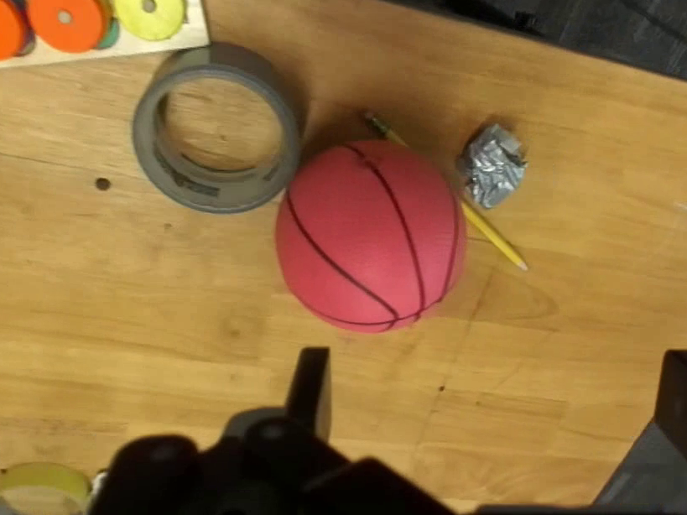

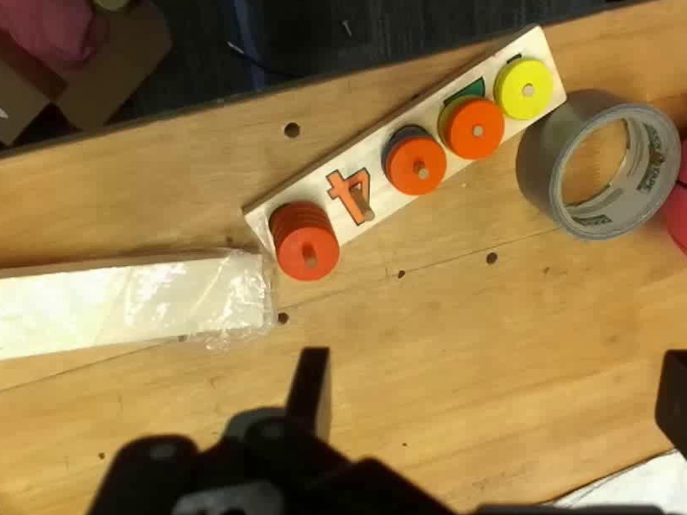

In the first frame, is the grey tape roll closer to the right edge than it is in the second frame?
no
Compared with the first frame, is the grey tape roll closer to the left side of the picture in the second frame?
no
